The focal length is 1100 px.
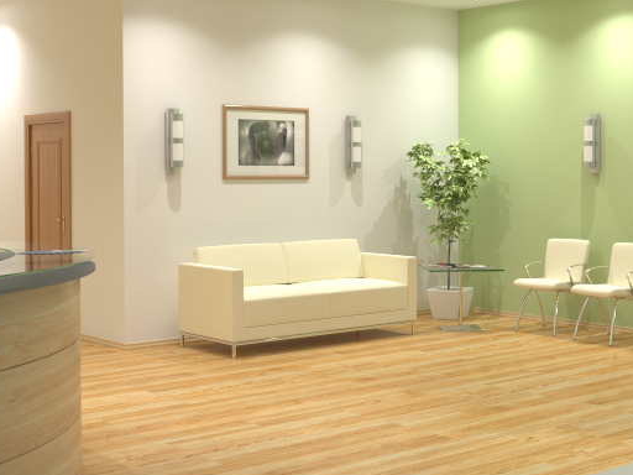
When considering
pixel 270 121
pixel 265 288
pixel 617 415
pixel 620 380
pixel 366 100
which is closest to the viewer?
pixel 617 415

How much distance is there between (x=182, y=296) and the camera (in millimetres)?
9815

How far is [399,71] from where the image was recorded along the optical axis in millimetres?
11582

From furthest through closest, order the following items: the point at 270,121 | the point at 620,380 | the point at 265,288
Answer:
the point at 270,121, the point at 265,288, the point at 620,380

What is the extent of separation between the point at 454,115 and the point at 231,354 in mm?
4189

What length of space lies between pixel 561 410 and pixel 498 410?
41cm

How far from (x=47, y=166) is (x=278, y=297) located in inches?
118

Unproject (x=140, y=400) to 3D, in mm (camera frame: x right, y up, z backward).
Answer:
(-1193, -1105, -7634)

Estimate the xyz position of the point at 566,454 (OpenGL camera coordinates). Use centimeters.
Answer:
(138, -120, -600)

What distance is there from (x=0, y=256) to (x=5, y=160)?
562 cm

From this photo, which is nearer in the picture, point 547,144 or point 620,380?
point 620,380

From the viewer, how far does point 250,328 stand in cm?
930

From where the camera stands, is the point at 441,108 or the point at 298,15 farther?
the point at 441,108

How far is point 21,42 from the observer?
445 inches

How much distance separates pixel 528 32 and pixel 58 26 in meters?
4.71

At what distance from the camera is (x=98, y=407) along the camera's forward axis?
7.42 meters

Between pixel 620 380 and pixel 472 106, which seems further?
pixel 472 106

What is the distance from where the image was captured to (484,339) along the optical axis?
10.1m

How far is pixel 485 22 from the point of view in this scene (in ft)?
38.5

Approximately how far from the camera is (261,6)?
1048 centimetres

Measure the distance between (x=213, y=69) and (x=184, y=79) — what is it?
0.32 metres

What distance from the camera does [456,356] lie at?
9.19 meters

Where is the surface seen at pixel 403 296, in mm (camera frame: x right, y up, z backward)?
(824, -553, -10335)
